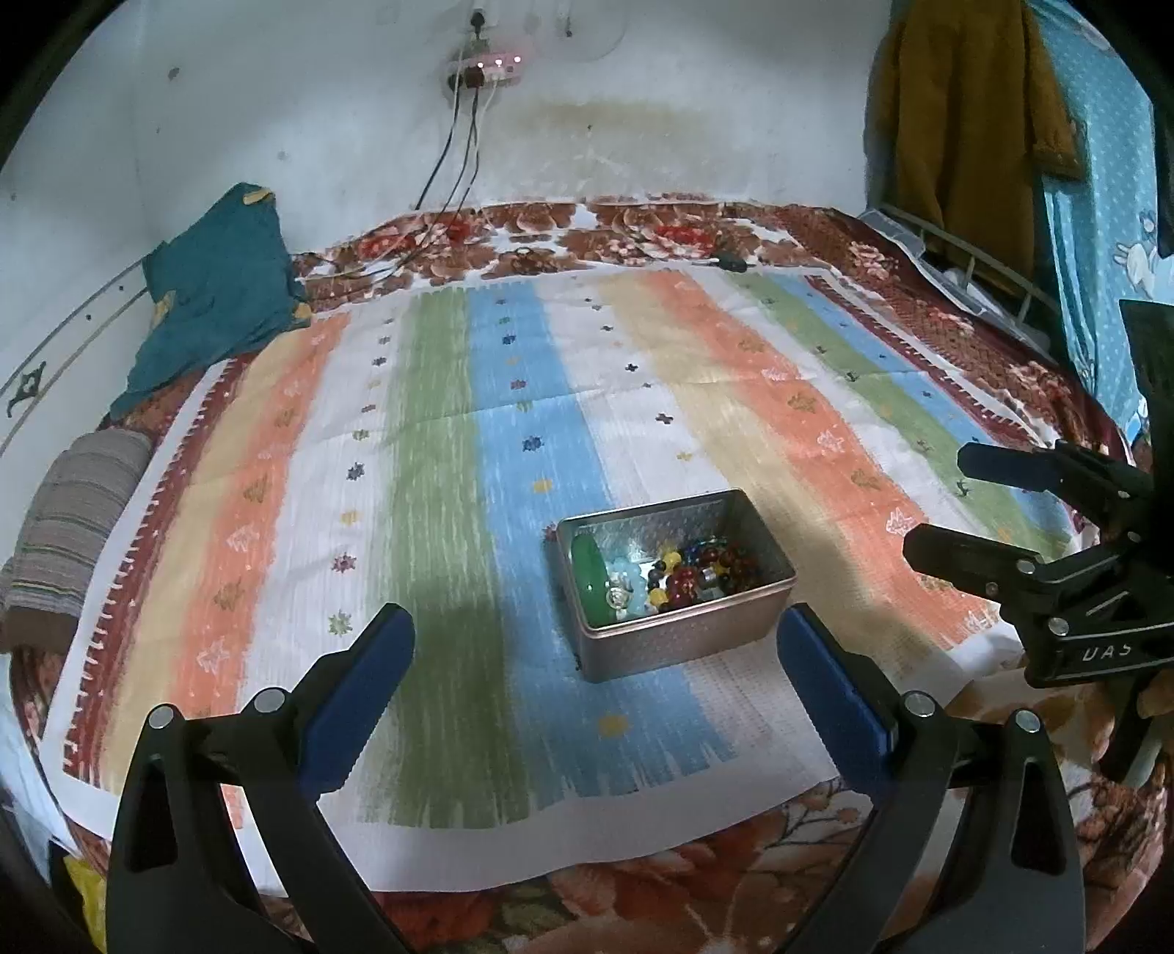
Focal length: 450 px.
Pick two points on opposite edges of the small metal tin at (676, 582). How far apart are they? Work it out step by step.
Physical size: about 11.4 cm
Edge pixels: (662, 502), (691, 659)
Size in the image = sqrt((691 - 662)^2 + (659 - 502)^2) = 160 px
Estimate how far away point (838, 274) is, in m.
0.908
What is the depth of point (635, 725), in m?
0.252
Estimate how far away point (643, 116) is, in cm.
83.1
